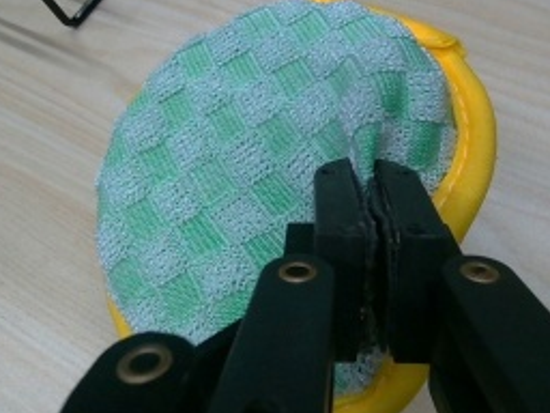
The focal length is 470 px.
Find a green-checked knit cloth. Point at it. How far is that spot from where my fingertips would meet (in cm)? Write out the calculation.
Where the fingertips would meet: at (358, 205), depth ≈ 11.2 cm
Green-checked knit cloth: at (304, 89), depth ≈ 12.5 cm
Forward = object depth - fingertip depth = 12.5 - 11.2 = 1.3 cm
Right of the fingertips ≈ -1.3 cm
Down from the fingertips ≈ -3.0 cm
Total distance = √(forward² + right² + down²) = √(1.3² + (-1.3)² + (-3.0)²) = 3.5 cm
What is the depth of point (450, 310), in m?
0.069
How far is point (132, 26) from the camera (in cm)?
22.7
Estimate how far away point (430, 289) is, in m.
0.077
